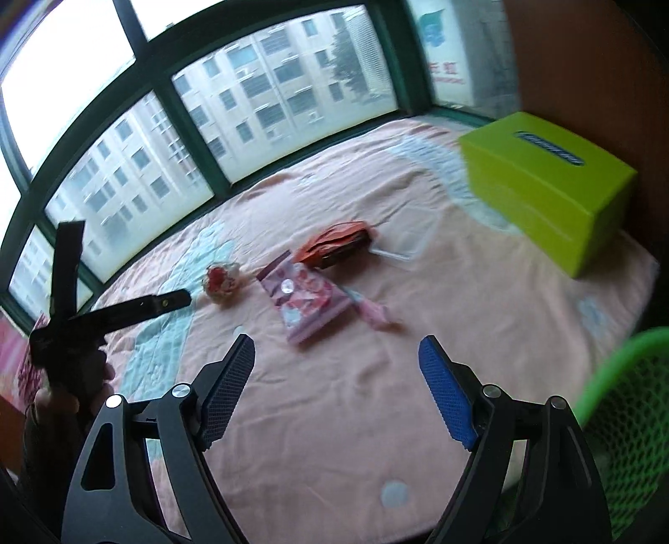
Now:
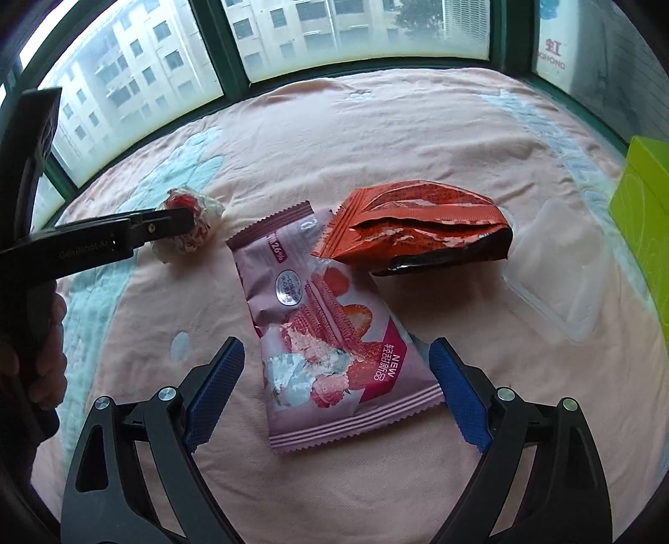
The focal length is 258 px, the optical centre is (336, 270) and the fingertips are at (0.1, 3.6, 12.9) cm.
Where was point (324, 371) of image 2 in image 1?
[305, 307]
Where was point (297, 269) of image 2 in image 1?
[289, 276]
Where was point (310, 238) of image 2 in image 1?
[292, 263]
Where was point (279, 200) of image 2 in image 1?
[275, 254]
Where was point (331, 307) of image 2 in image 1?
[304, 285]
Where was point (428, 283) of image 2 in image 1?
[347, 266]
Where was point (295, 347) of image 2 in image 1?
[294, 306]
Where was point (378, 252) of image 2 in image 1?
[315, 257]
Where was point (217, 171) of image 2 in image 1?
[232, 249]
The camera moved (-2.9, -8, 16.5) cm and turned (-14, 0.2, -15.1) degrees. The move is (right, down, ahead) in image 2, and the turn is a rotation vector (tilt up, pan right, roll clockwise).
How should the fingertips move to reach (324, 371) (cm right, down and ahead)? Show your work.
Same point in image 1: (305, 307)
Lens distortion: small
Corrected for the turn = (305, 307) rotated by (14, -0.2, 15.1) degrees = (304, 235)
Disparity in y = 235 − 371 = -136 px
Pixels from centre = 235 − 270 = -35 px
Depth = (focal length × move down − pixels from centre × move ahead) ÷ disparity = (258 × (-8) − (-35) × 16.5) ÷ (-136) = (-2064 − (-577.5)) ÷ (-136) = -1486.5 ÷ (-136) = 10.9 cm
Right of the camera ≈ -0.5 cm
Down from the camera ≈ 4.5 cm
Offset = (right, down, depth) − fingertips = (-0.5, 4.5, 10.9) − (0.1, 3.6, 12.9) = (-0.6, 0.9, -2.0) cm
Would the fingertips close on that exact spot? yes
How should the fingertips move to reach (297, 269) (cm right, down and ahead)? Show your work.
Same point in image 1: (289, 276)
Lens distortion: small
Corrected for the turn = (289, 276) rotated by (14, -0.2, 15.1) degrees = (295, 200)
Disparity in y = 200 − 269 = -69 px
Pixels from centre = 200 − 270 = -70 px
Depth = (focal length × move down − pixels from centre × move ahead) ÷ disparity = (258 × (-8) − (-70) × 16.5) ÷ (-69) = (-2064 − (-1155)) ÷ (-69) = -909 ÷ (-69) = 13.2 cm
Right of the camera = (x − centre x) × depth ÷ focal length = (297 − 336) × 13.2 ÷ 258 = -2.0 cm
Down from the camera = (y − centre y) × depth ÷ focal length = (269 − 270) × 13.2 ÷ 258 = -0.1 cm
Offset = (right, down, depth) − fingertips = (-2.0, -0.1, 13.2) − (0.1, 3.6, 12.9) = (-2.1, -3.7, 0.3) cm
Would the fingertips close on that exact spot? no
